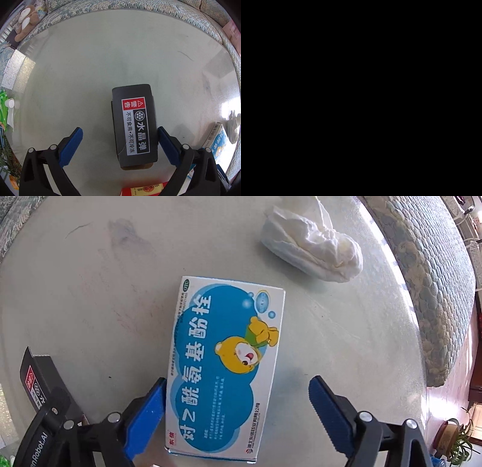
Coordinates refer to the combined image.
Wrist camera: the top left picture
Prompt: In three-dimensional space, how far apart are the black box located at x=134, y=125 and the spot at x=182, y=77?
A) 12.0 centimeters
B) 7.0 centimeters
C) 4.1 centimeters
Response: A

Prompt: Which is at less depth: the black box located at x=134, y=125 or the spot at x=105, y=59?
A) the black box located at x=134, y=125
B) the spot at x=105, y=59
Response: A

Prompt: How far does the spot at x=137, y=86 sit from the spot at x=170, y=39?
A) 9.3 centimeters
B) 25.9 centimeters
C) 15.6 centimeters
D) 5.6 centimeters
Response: C

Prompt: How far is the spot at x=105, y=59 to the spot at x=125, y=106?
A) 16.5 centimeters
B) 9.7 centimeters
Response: B

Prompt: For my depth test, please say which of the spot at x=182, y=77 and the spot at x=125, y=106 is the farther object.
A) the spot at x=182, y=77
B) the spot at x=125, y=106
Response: A

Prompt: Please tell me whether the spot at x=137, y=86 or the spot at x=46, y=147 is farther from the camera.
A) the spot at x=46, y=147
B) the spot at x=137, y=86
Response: A

